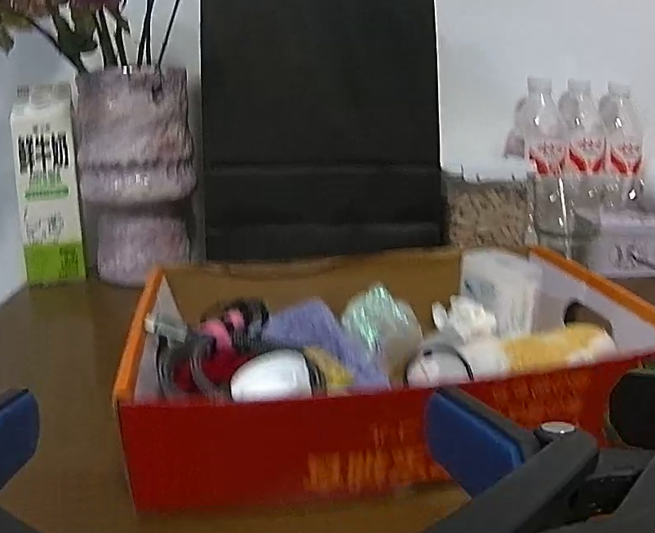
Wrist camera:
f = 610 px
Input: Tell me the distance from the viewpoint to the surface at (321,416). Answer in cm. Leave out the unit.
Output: 27.8
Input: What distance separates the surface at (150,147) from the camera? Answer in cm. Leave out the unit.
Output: 61.4
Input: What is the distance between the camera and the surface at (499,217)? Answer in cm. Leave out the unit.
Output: 67.2
